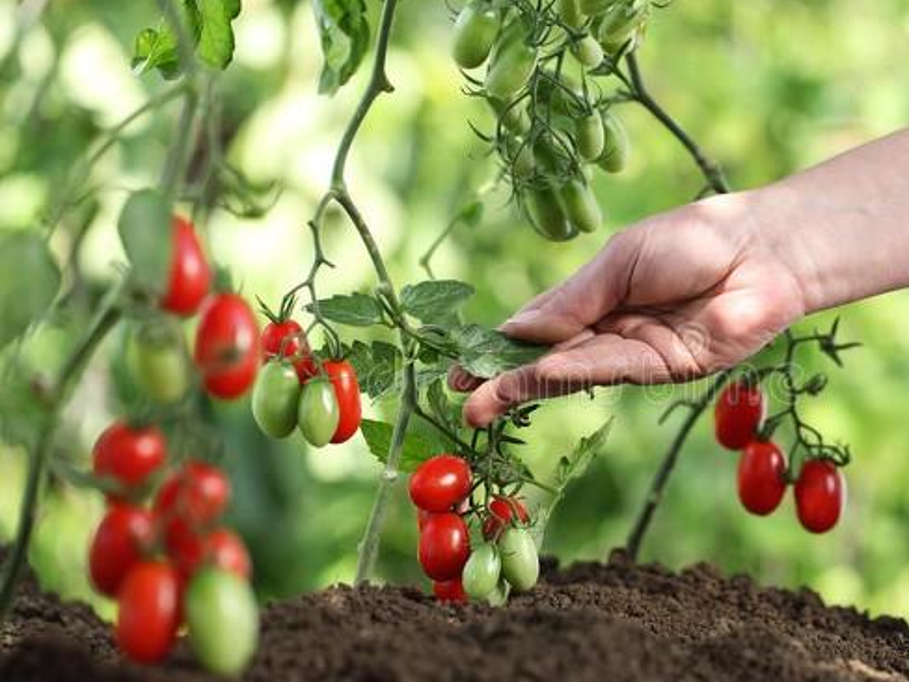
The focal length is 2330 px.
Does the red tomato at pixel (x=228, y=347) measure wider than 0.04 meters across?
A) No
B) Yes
A
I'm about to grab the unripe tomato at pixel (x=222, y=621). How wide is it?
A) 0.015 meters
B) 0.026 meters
B
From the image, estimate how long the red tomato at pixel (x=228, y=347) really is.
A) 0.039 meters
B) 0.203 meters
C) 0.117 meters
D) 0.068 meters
A
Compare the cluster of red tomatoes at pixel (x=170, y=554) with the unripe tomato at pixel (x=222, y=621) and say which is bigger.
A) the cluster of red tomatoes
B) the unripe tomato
A
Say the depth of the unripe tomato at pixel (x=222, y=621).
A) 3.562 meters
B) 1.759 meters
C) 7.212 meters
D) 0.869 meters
D
